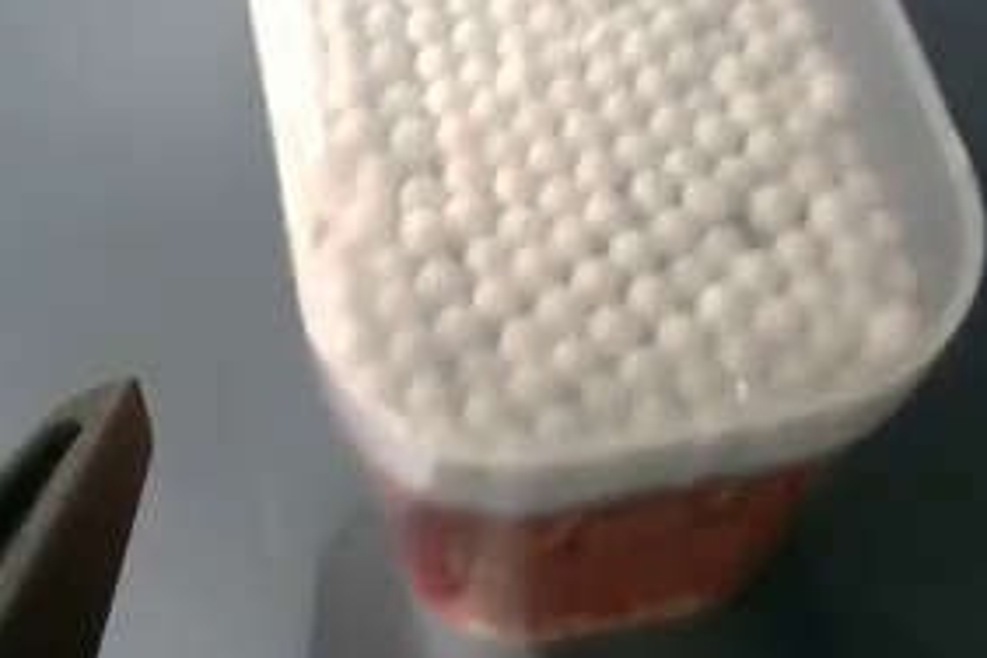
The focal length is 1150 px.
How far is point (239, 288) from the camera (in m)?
0.188
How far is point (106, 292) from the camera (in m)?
0.189
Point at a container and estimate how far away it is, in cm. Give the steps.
Pixel: (631, 190)
Endpoints: (293, 251), (960, 145)
Size in pixels = sqrt((960 - 293)^2 + (251 - 145)^2) = 675 px
True size ≈ 6.4 cm
Depth = focal length * true size / size in pixels = 1150 * 6.4 / 675 = 10.9 cm
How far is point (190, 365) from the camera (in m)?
0.183
